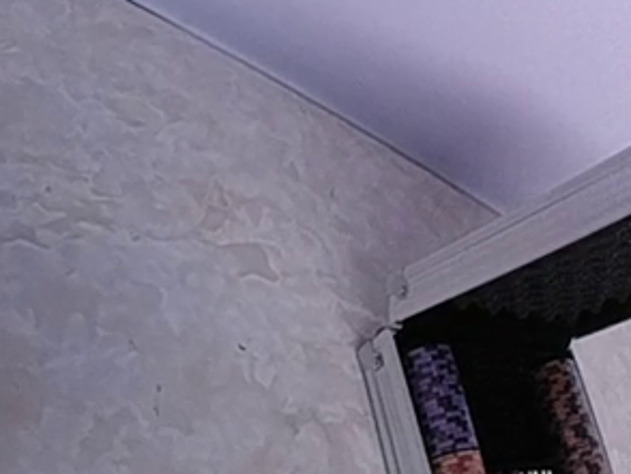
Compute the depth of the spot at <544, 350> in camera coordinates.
~55.5 centimetres
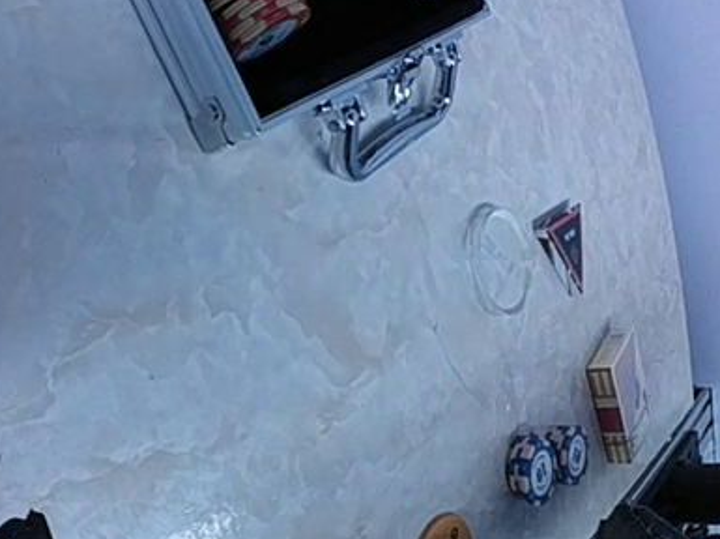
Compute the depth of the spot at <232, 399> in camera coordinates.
~23.7 centimetres
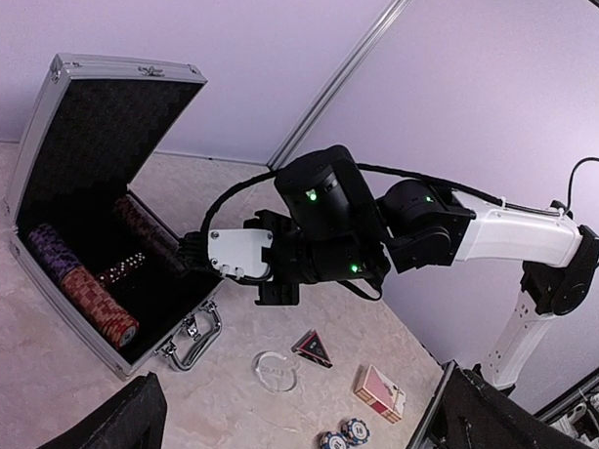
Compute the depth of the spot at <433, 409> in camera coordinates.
~56.9 centimetres
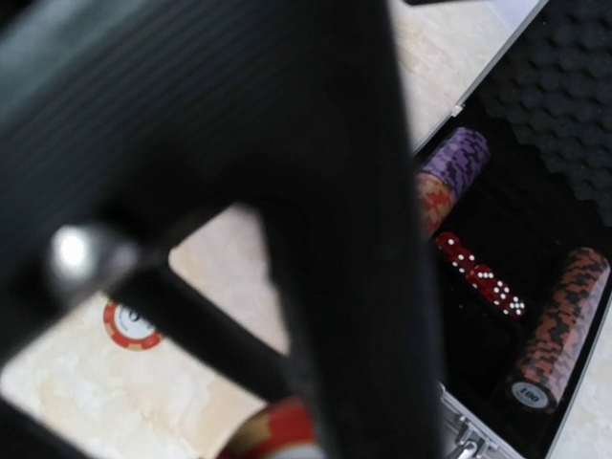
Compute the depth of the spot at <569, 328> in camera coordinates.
~31.4 centimetres
